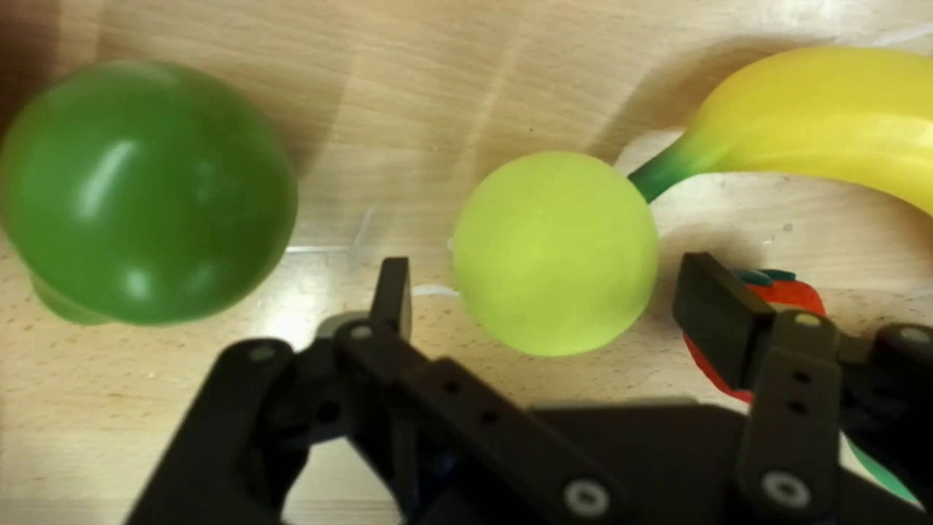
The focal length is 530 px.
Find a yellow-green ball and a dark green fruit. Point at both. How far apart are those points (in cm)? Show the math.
Yellow-green ball: pixel (557, 251), depth ≈ 13.5 cm
Dark green fruit: pixel (146, 192), depth ≈ 11.4 cm
Difference across the image ≈ 9.2 cm
Depth difference = 13.5 - 11.4 = 2.1 cm
Total distance = sqrt(difference across the image^2 + depth difference^2) = sqrt(9.2^2 + 2.1^2) = 9.4 cm
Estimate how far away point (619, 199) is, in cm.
14.4
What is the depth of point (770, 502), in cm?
6.8
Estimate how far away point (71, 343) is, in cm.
19.7
